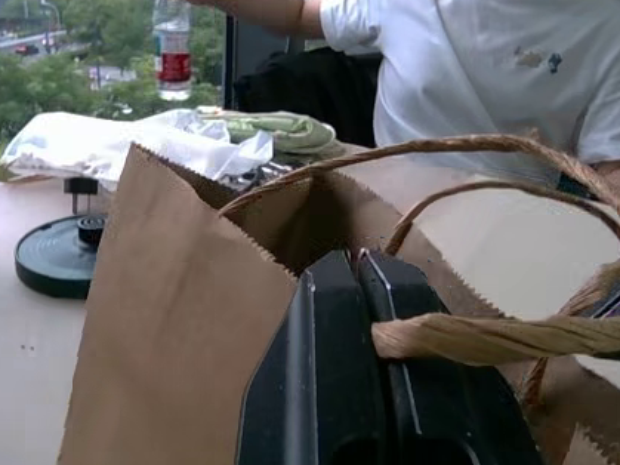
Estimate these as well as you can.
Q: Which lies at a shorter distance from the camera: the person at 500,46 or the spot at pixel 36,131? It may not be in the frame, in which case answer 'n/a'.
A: the spot at pixel 36,131
